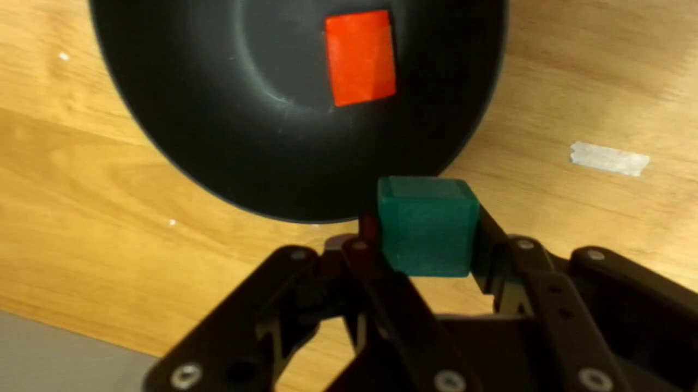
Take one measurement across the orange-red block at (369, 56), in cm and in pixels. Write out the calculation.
True size ≈ 3.8 cm
Edges: (327, 62), (393, 54)
Apparent size = sqrt((393 - 327)^2 + (62 - 54)^2) = 66 px
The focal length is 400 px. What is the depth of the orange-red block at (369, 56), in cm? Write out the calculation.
Distance = focal length * true size / apparent size = 400 * 3.8 / 66 = 23.0 cm
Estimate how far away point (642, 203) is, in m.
0.24
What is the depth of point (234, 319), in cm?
9.1
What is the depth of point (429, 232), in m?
0.14
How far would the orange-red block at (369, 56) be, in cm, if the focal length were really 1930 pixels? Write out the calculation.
Distance = focal length * true size / apparent size = 1930 * 3.8 / 66 = 111.1 cm
